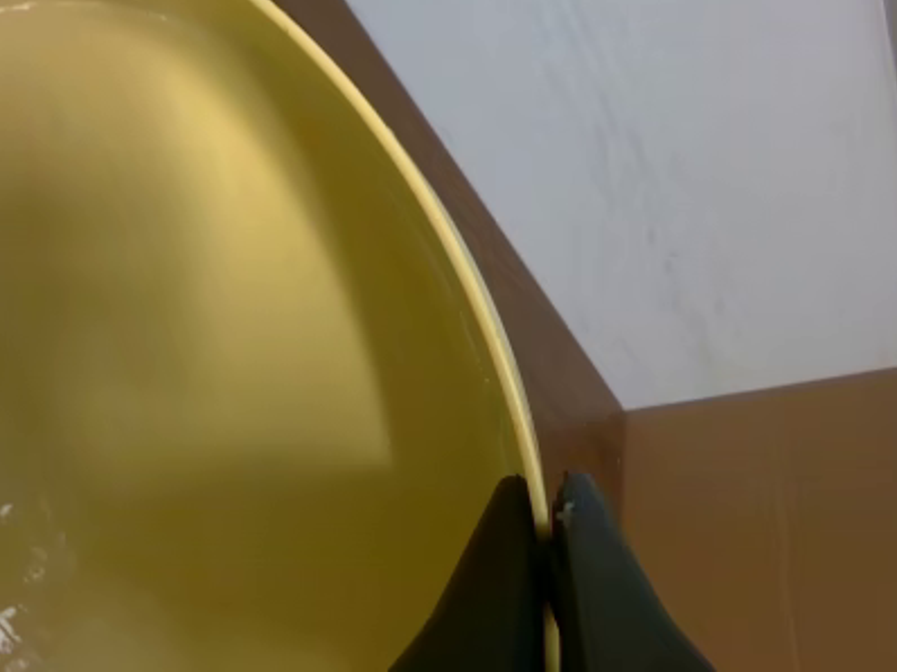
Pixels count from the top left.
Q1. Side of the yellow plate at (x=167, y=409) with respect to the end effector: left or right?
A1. left

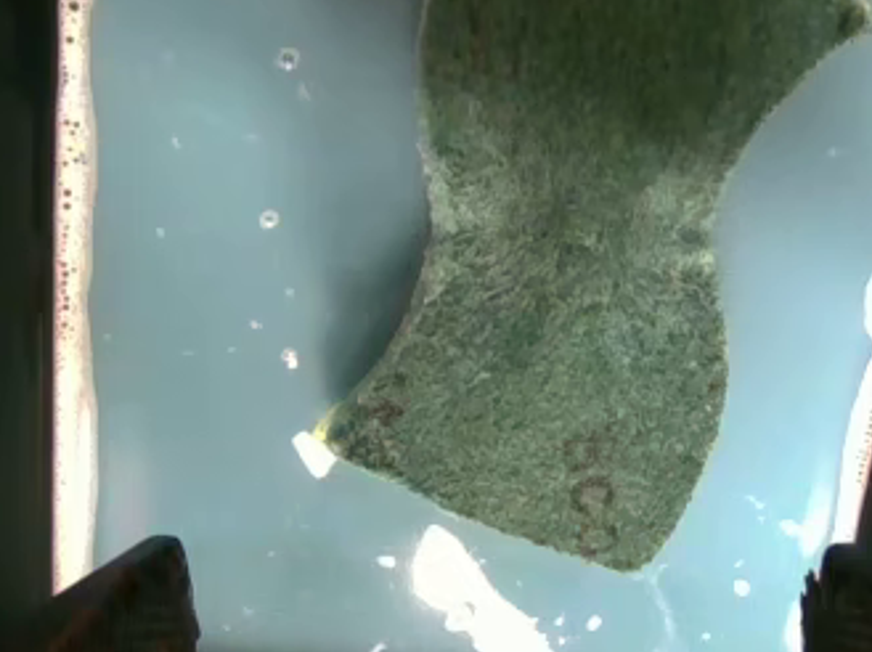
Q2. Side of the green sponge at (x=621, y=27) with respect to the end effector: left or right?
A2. right

